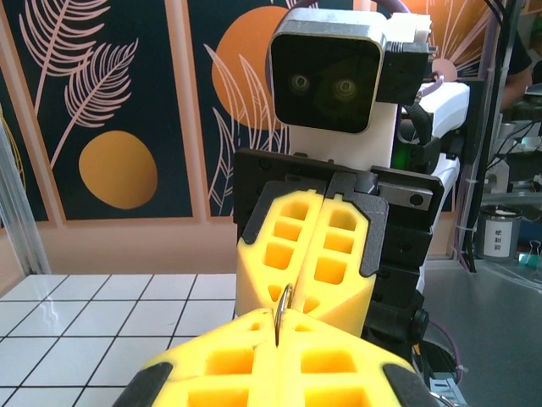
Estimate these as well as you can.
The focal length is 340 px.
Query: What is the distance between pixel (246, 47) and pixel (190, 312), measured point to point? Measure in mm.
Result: 518 millimetres
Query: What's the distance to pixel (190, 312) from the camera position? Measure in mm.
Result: 632 millimetres
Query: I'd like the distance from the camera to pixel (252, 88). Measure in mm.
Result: 673 millimetres
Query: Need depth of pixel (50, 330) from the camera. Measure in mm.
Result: 598 millimetres
